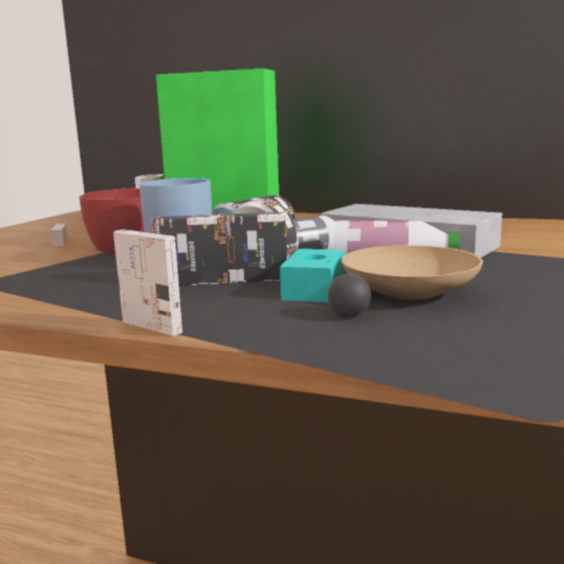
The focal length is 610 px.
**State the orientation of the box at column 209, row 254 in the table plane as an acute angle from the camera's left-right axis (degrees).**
3 degrees

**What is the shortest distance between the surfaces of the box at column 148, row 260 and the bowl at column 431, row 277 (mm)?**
174 mm

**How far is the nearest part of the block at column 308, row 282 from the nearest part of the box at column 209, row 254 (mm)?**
11 mm

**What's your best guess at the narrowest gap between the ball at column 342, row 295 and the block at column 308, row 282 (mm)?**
28 mm

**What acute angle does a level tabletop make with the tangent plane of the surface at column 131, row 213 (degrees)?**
86 degrees

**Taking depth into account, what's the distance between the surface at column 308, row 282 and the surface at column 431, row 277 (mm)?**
123 mm

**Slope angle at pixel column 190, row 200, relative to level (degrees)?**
89 degrees

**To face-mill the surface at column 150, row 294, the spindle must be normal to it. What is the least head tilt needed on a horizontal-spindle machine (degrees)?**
0 degrees

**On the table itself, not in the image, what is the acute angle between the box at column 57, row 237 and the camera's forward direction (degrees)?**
12 degrees

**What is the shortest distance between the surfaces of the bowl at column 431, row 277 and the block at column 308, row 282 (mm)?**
5 mm

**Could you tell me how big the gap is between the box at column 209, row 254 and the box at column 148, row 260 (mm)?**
117 mm

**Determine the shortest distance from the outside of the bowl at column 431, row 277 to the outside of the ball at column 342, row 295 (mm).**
12 mm

